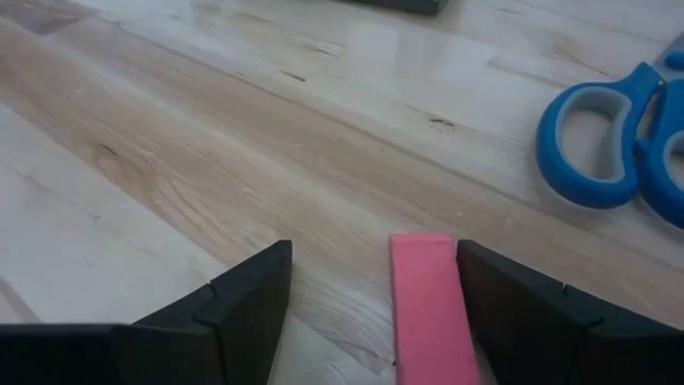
Pointing the fingers straight at the small pink eraser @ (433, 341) calls for a shift of 0.4 in to the right and 0.1 in down.
The small pink eraser appears at a camera distance of 3.1 in.
The Euclidean distance from the gripper fingertips to the scissors is 3.8 in.
